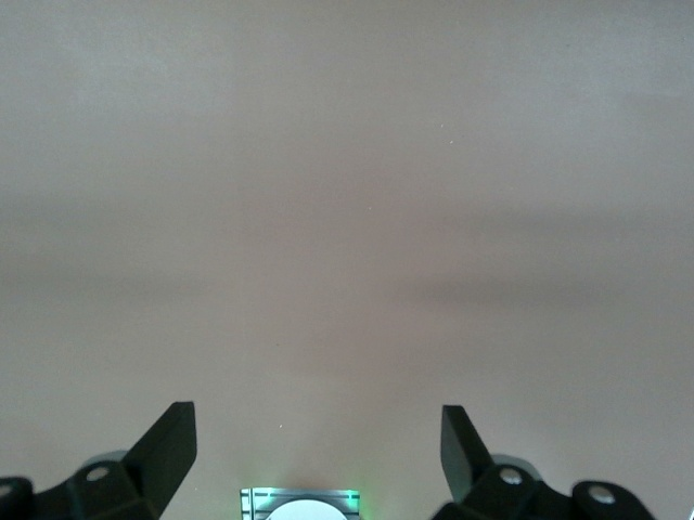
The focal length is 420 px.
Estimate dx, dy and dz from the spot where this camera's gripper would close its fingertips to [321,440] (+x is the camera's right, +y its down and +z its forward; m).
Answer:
(-0.033, 0.218, 0.484)

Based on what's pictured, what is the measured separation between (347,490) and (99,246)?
527mm

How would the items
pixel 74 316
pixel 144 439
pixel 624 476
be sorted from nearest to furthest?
pixel 144 439 < pixel 74 316 < pixel 624 476

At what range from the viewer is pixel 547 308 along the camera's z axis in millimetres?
584

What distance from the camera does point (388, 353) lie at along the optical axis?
1.978 feet

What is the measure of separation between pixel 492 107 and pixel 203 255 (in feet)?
1.34

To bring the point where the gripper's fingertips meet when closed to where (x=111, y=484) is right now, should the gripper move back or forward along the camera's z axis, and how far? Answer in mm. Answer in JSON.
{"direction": "back", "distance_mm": 62}

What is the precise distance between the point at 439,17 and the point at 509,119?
0.470 feet

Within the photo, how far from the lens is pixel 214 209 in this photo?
1.758 feet

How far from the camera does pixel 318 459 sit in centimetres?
66.0

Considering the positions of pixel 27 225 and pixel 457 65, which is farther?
pixel 27 225

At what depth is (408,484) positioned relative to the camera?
677mm

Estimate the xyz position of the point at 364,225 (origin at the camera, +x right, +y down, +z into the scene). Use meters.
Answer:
(0.020, -0.046, 0.545)

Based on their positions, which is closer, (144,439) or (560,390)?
(144,439)

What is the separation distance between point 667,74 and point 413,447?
606 millimetres

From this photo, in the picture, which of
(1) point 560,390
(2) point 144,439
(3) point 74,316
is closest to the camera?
(2) point 144,439

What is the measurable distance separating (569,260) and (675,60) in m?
0.26

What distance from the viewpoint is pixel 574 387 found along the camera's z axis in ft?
2.04

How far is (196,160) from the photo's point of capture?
0.52 m

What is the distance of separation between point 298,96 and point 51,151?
0.31 meters

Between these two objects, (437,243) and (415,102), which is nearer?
(415,102)

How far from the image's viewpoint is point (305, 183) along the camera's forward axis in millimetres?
528

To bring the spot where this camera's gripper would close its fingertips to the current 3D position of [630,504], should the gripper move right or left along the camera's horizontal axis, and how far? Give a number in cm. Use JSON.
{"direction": "right", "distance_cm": 7.3}

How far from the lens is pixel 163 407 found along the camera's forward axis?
2.056 feet

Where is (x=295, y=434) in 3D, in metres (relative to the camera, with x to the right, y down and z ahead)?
(-0.084, 0.267, 0.645)

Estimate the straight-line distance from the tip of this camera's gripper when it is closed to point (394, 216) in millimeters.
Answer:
402

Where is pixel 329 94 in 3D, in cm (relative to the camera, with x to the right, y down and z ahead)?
(-2.4, -19.8, 49.6)
